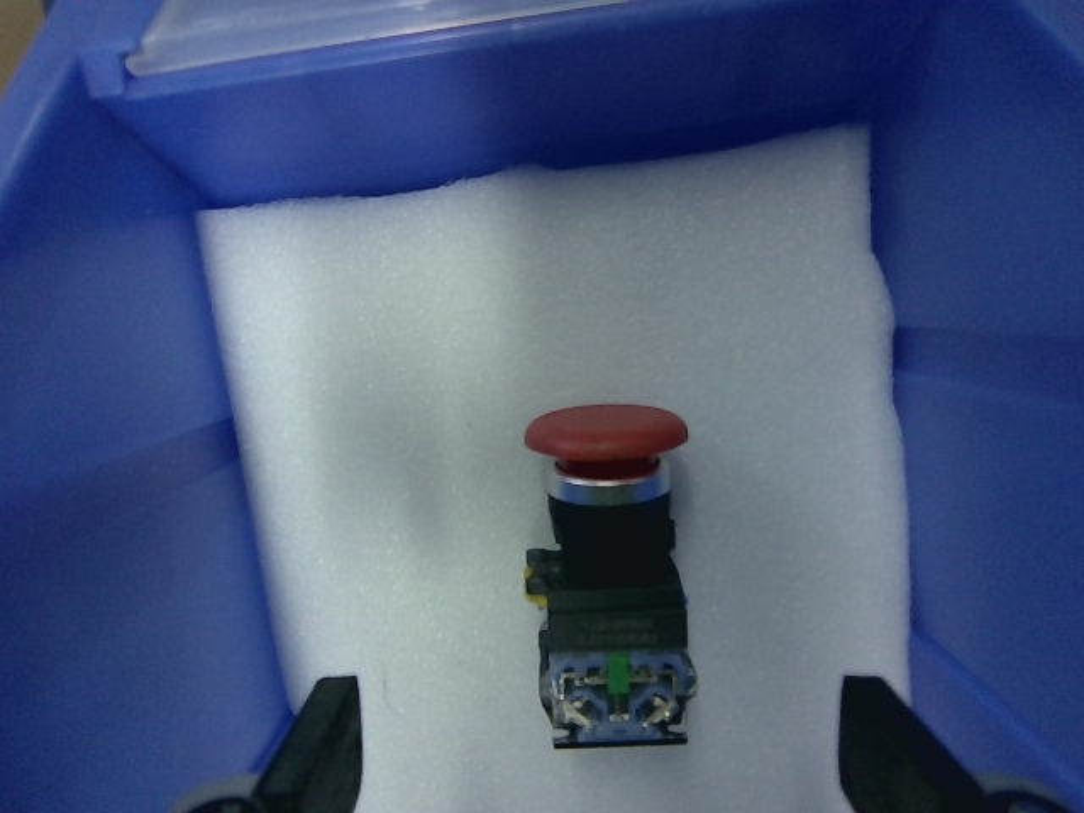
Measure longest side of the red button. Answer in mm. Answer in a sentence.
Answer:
The estimate for the length of the red button is 36 mm.
